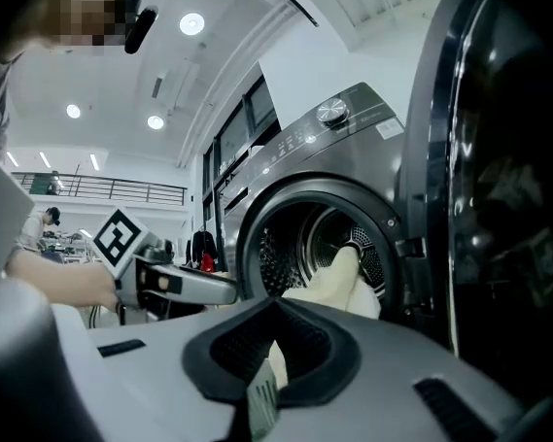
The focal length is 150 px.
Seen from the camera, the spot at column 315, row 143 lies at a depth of 0.277 meters.
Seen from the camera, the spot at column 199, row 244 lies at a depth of 2.949 meters.
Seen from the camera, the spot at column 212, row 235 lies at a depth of 3.277 meters.
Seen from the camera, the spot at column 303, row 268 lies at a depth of 0.754 meters.
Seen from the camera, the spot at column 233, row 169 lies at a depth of 2.991 meters.
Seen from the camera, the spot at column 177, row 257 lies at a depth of 3.872 meters.
